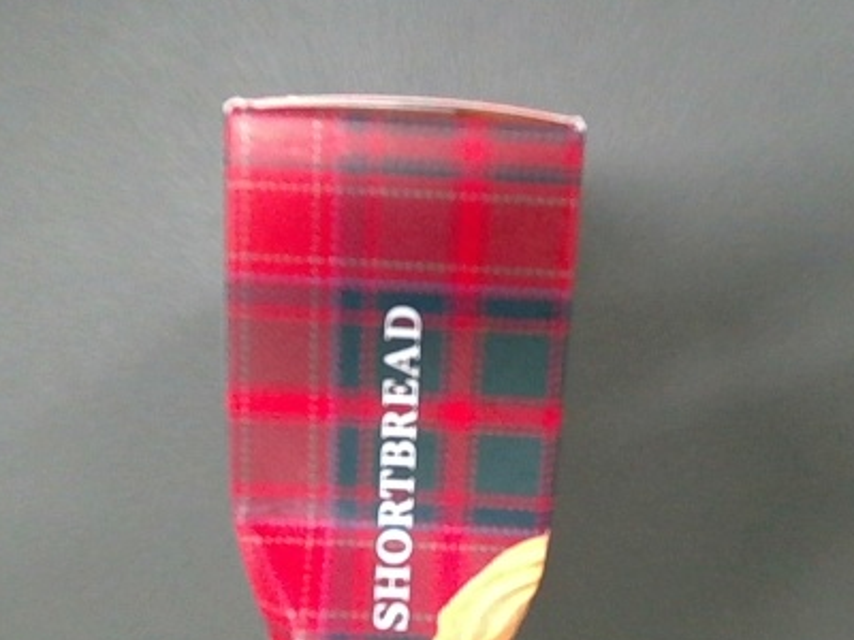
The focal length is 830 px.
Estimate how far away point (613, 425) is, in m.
0.280
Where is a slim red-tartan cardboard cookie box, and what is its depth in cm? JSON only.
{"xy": [404, 227], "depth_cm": 9.2}
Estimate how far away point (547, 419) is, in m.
0.099
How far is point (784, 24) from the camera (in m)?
0.252
